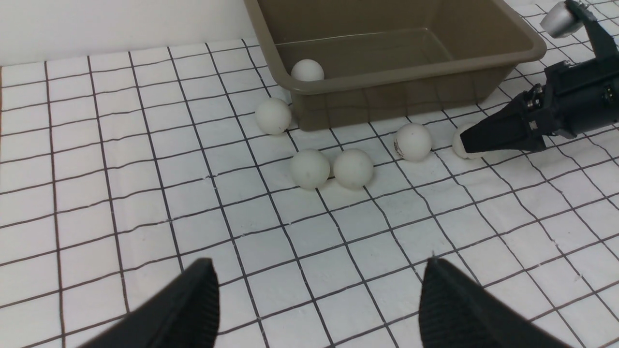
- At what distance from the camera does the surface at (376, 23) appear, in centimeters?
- About 62.4 centimeters.
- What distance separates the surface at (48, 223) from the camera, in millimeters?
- About 397 millimeters.
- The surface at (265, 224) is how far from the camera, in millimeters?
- About 412 millimeters.
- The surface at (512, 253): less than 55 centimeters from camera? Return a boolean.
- True
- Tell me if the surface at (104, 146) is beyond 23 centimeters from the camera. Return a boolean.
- True
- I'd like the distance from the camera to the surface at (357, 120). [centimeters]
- About 49.9 centimeters.
